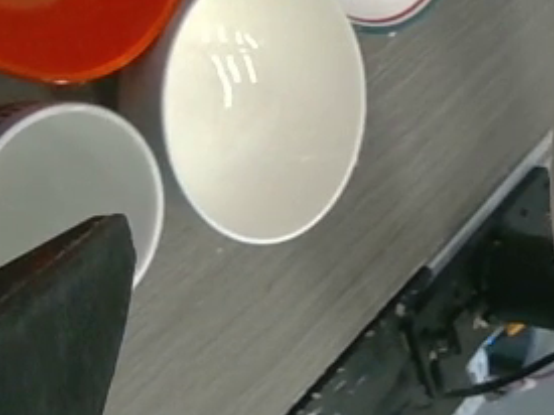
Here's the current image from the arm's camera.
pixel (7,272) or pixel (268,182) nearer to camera Comparing pixel (7,272) with pixel (268,182), the nearer to the camera is pixel (7,272).
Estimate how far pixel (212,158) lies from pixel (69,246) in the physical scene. Measured in 3D, the distance from pixel (69,246) to pixel (212,158) is 234 mm.
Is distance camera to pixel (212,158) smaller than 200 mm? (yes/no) No
